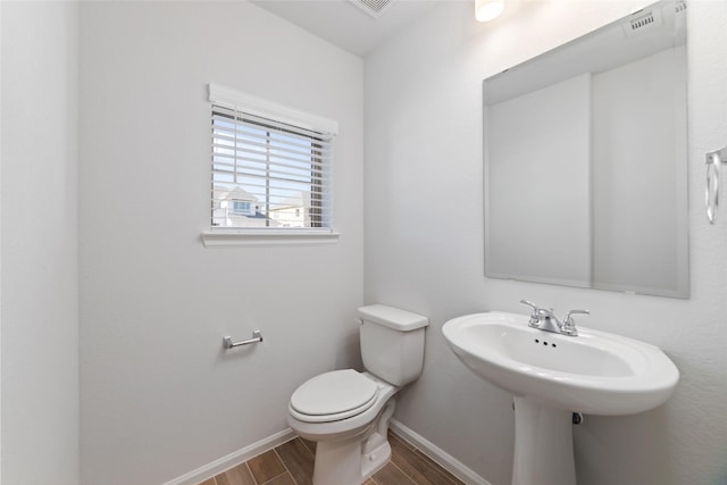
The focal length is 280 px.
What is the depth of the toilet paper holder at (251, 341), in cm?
145.1
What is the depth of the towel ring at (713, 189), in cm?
70.3
